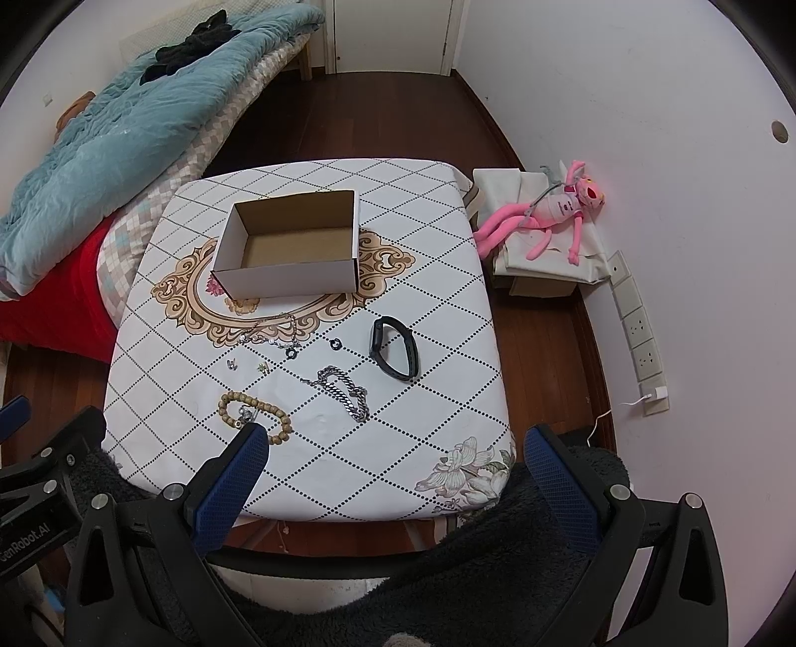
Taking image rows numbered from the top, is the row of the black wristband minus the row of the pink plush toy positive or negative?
Positive
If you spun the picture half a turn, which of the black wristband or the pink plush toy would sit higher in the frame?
The black wristband
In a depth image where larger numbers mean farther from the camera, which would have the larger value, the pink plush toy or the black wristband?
The pink plush toy
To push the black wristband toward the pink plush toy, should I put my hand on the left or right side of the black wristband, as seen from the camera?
Left
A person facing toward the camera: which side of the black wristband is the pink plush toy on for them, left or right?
Left
